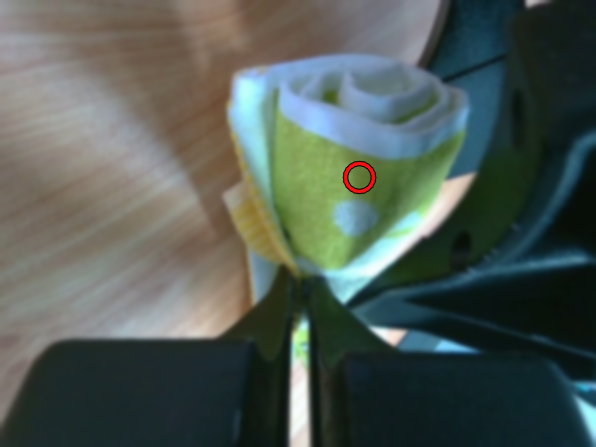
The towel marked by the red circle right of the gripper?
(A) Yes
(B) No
A
